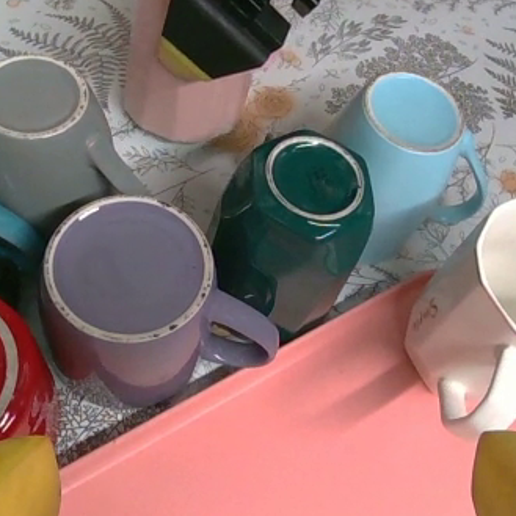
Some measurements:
Q: From the camera's view, which side of the inverted dark green mug located at (297,214) should I push, right or left, to slide it away from the inverted lilac mug located at (132,292)?
A: right
B: left
A: B
Q: If you pan a magnifier downward starting at the photo's top edge, which of the pink faceted ceramic mug located at (159,66) or the inverted lilac mug located at (132,292) does it pass over first?
A: the pink faceted ceramic mug
B: the inverted lilac mug
A: A
Q: If the inverted dark green mug located at (297,214) stays put and the inverted lilac mug located at (132,292) is nudged so they touch, which way is the inverted lilac mug located at (132,292) nudged, right or left, as the camera sees it?
A: right
B: left
A: A
Q: From which side should air be blown at the inverted light blue mug located at (421,143) to move it away from the photo's middle, right or left?
A: right
B: left
A: B
Q: Is the pink faceted ceramic mug located at (159,66) neither left of the centre nor in the exact middle of the photo?
A: no
B: yes
A: A
Q: If the inverted light blue mug located at (421,143) were pushed sideways toward the image's middle, would it go left or right?
A: right
B: left
A: B
